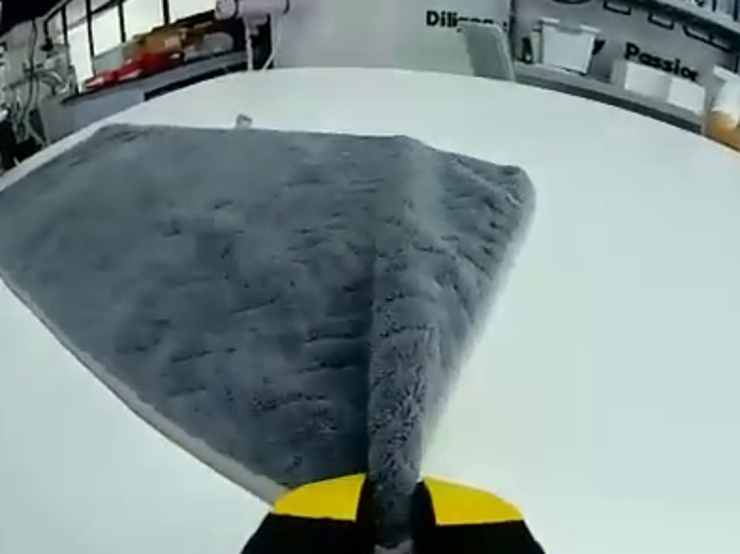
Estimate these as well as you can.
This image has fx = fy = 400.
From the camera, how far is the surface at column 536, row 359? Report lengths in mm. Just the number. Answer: 163
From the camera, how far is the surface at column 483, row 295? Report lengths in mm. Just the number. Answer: 194
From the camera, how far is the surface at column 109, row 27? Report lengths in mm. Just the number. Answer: 3567
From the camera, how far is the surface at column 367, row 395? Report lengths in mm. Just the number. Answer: 147
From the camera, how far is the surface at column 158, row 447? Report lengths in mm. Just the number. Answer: 132
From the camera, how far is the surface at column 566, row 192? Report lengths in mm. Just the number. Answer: 305
